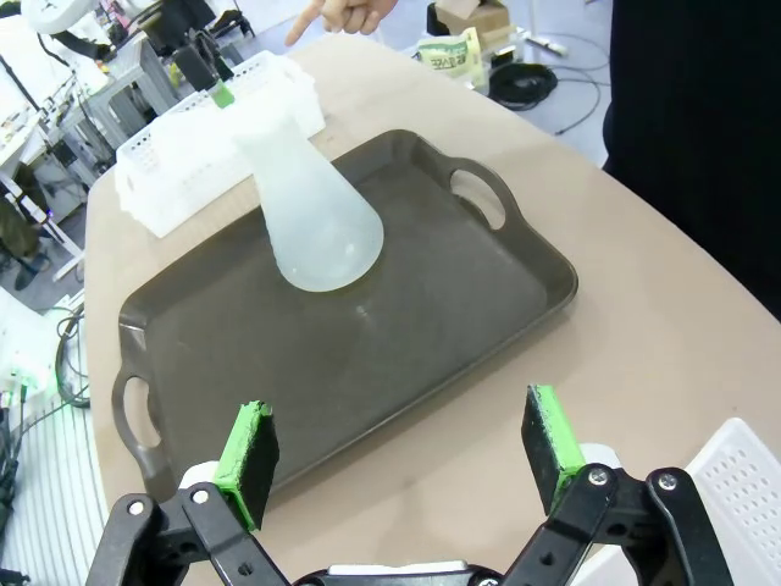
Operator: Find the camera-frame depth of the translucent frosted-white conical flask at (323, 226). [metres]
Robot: The camera is 0.344 m from the translucent frosted-white conical flask at (323, 226).
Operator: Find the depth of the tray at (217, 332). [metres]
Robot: The camera is 0.408 m from the tray at (217, 332).
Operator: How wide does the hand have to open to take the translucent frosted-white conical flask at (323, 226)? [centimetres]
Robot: 7.6 cm
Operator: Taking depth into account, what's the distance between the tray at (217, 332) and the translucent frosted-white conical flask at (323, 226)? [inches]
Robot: Roughly 6.3 in.
